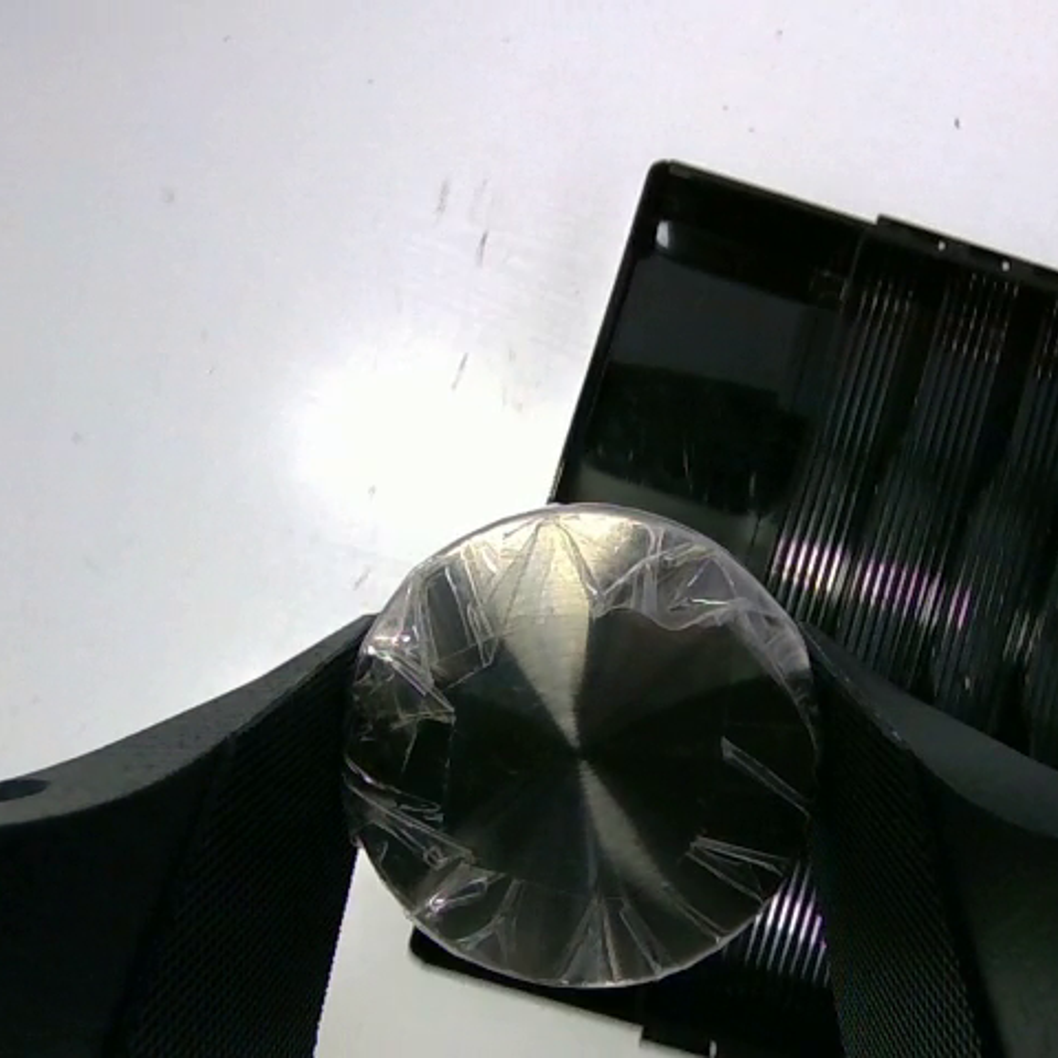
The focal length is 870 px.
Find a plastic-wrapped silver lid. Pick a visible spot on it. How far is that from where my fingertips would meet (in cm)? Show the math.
Where the fingertips would meet: at (586, 637), depth ~ 14.9 cm
Plastic-wrapped silver lid: at (583, 739), depth ~ 11.3 cm
Ahead = object depth - fingertip depth = 11.3 - 14.9 = -3.6 cm
Right of the fingertips ~ 0.1 cm
Down from the fingertips ~ 0.9 cm
Straight-line distance = sqrt(ahead**2 + right**2 + down**2) = sqrt((-3.6)**2 + 0.1**2 + 0.9**2) = 3.7 cm
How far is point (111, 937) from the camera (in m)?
0.071
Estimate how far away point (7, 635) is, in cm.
37.0
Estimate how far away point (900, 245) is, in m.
0.339
